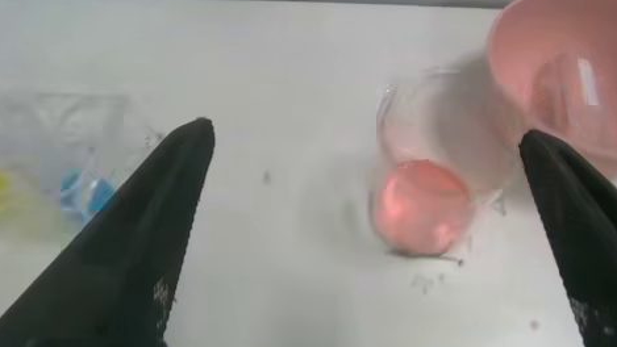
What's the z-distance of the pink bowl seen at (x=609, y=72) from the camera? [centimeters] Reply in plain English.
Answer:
In camera coordinates, the pink bowl seen at (x=609, y=72) has a depth of 31.9 cm.
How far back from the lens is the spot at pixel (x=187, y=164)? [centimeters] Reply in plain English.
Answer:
The range from the camera to the spot at pixel (x=187, y=164) is 10.3 cm.
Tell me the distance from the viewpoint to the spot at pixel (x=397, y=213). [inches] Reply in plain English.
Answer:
Looking through the camera, the spot at pixel (x=397, y=213) is about 12.0 in away.
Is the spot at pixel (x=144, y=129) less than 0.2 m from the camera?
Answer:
No
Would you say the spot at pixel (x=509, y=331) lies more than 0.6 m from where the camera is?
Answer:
No
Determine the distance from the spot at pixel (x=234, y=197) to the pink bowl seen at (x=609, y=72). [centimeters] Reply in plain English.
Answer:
The distance separating the spot at pixel (x=234, y=197) and the pink bowl seen at (x=609, y=72) is roughly 30.7 cm.
